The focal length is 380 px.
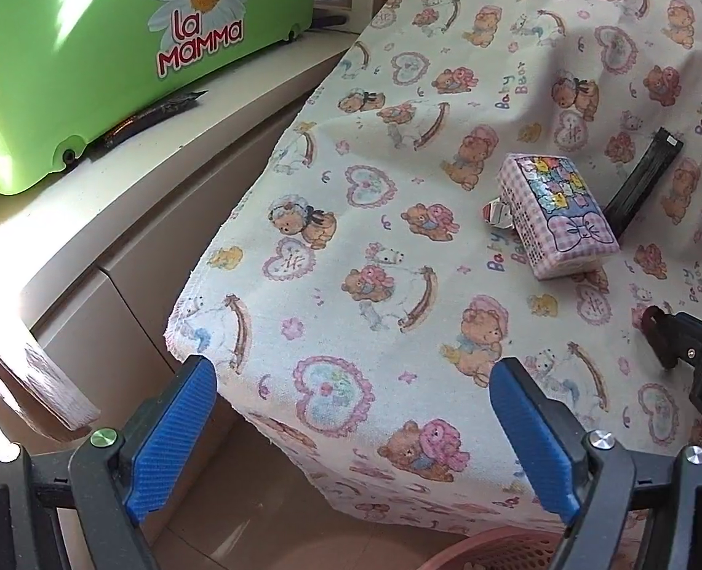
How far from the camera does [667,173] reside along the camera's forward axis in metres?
0.19

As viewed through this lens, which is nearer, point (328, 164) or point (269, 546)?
point (328, 164)

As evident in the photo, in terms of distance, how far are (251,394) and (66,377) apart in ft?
0.41

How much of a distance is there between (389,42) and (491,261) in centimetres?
21.4

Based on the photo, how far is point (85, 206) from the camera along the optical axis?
7.12 inches

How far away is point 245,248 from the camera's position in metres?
0.19

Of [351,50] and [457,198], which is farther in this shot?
[351,50]

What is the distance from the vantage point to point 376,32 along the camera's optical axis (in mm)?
281

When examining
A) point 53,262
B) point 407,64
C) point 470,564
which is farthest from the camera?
point 470,564

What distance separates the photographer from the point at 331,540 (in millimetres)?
443

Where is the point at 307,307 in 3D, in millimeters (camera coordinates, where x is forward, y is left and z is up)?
(172, 20, -10)

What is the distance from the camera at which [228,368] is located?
0.495 feet

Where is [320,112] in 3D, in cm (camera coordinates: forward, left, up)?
(27.1, 2.4, 13.3)

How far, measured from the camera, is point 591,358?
0.16 metres

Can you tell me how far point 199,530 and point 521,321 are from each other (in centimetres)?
52.1

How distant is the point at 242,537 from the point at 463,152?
540 millimetres

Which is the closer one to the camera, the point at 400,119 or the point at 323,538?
the point at 400,119

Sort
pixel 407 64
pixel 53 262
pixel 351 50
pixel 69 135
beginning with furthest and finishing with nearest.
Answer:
pixel 351 50 > pixel 407 64 > pixel 69 135 > pixel 53 262

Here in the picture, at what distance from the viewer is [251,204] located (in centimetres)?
20.9

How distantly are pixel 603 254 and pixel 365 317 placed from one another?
13.6cm

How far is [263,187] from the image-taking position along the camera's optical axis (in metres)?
0.21

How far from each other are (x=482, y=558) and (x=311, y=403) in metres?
0.46

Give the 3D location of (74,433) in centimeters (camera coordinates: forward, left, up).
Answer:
(18.1, 17.6, -10.0)
